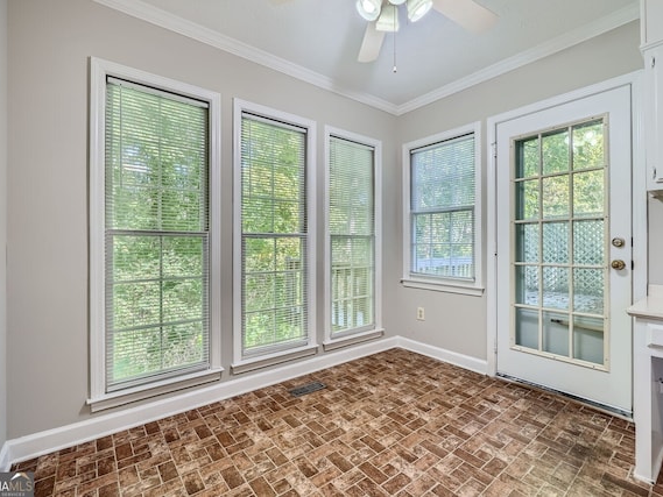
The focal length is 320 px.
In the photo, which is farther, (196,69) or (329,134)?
(329,134)

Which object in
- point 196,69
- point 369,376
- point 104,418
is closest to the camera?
point 104,418

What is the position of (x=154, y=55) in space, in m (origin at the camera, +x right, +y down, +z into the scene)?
(-1.20, -1.31, 2.19)

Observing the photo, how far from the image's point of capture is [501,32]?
2356 mm

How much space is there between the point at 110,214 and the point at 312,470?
1.94 m

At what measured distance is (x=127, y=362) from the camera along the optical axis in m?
2.13

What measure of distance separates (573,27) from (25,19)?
348 centimetres

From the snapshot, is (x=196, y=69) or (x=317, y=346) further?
(x=317, y=346)

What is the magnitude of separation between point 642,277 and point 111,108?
3.60 m

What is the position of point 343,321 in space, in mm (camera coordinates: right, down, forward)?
(118, 747, 3275)

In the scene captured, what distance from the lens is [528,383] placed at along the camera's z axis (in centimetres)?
266

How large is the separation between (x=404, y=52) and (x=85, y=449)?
348cm

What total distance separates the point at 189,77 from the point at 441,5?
1.72 metres

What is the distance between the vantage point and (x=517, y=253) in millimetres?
2737

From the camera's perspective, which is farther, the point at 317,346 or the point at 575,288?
the point at 317,346

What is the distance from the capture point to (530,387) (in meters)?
2.63

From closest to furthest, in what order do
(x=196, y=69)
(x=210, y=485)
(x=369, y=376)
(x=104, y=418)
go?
(x=210, y=485)
(x=104, y=418)
(x=196, y=69)
(x=369, y=376)

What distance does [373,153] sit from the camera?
139 inches

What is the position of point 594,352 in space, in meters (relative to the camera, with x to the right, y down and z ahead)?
(1.92, 0.75, 2.34)

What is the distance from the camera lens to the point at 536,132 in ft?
8.48

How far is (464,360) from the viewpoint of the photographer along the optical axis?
305 cm

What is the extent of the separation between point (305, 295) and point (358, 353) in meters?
0.91

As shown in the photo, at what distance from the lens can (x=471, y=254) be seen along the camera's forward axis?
305cm
